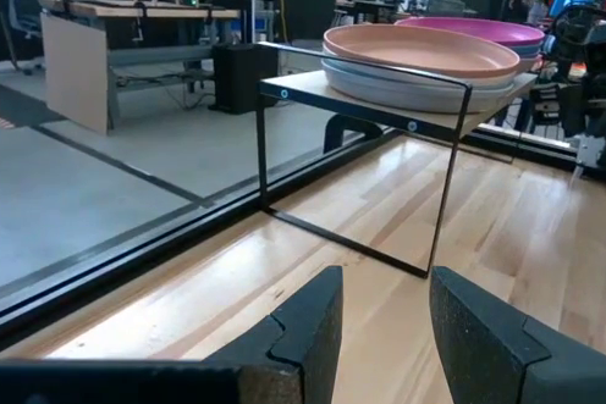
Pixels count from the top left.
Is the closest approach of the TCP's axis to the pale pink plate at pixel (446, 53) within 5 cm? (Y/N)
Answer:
N.
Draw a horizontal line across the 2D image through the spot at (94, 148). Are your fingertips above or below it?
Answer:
Below.
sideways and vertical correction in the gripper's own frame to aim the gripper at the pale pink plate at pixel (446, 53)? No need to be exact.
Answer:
9 cm to the right, 8 cm up.
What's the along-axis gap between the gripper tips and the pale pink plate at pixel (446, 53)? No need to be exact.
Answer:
About 37 cm.
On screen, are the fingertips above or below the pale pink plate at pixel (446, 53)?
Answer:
Below.
